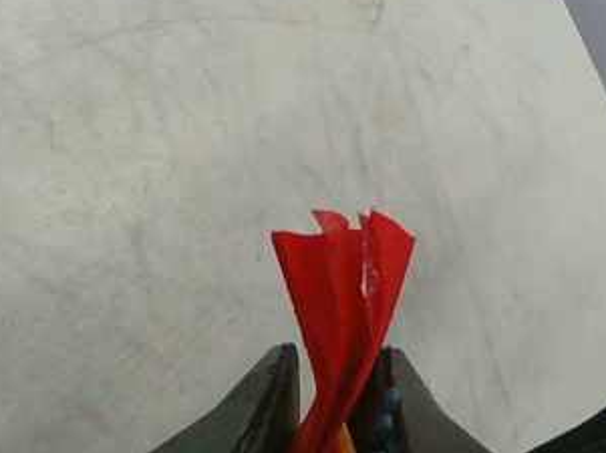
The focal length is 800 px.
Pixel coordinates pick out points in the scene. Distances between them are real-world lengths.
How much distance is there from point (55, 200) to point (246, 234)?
86 millimetres

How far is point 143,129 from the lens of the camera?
336mm

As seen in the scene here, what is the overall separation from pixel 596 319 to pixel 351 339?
1.525 ft

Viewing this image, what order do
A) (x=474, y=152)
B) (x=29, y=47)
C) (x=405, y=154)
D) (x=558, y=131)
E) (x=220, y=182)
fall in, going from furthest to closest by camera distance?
(x=558, y=131), (x=474, y=152), (x=405, y=154), (x=220, y=182), (x=29, y=47)

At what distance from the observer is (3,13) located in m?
0.31

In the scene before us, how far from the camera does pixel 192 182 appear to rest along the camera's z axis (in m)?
0.34

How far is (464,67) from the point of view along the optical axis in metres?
0.50

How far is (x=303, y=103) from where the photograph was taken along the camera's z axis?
0.40 meters

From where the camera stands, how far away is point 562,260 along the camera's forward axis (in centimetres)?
51.7

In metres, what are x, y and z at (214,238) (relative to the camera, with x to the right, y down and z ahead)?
(-0.037, 0.006, 0.343)

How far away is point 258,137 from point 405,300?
114mm

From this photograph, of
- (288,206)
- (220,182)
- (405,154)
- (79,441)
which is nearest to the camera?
(79,441)

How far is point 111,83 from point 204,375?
0.407 ft

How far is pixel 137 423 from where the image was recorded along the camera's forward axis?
29.7cm

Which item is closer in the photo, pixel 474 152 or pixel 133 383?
pixel 133 383

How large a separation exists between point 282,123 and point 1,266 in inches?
6.09

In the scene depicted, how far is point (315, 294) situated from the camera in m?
0.11

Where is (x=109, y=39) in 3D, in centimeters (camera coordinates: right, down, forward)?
(-7.9, -7.6, 33.7)

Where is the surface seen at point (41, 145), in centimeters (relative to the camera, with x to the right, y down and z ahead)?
(-9.6, -2.9, 30.4)

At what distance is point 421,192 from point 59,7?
210 millimetres

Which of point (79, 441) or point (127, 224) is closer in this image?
point (79, 441)

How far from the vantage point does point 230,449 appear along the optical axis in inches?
3.66

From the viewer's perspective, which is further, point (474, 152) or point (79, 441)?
point (474, 152)
